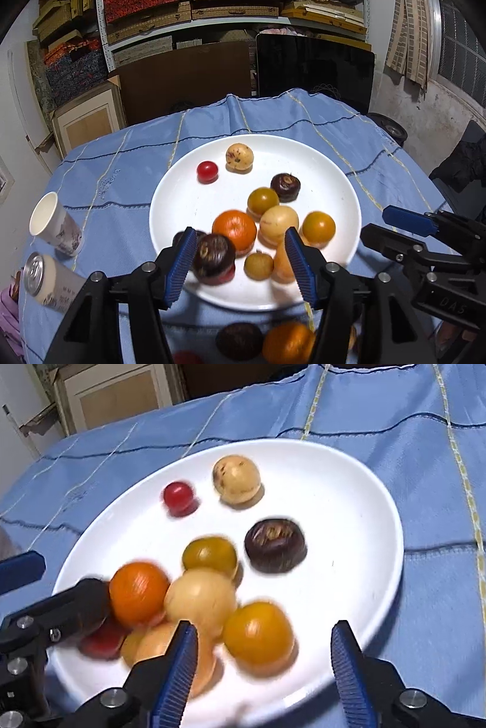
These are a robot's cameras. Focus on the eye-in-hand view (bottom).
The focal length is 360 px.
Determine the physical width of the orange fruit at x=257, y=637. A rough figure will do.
About 3 cm.
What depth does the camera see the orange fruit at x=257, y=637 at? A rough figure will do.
About 17 cm.
